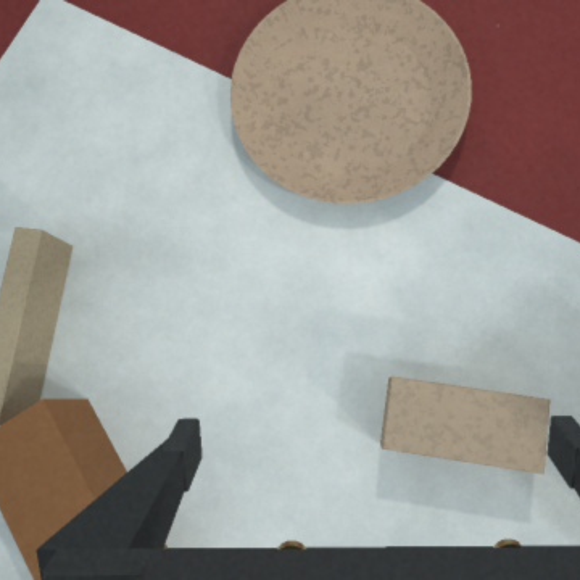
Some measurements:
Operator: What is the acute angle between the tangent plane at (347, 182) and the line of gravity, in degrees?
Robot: 63
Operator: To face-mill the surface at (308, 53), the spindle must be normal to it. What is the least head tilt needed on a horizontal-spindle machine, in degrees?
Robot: 90
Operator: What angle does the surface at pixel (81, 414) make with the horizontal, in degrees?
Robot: 90
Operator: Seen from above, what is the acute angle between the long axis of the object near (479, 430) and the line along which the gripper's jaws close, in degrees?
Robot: 9
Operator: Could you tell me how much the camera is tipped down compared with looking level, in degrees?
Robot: 77
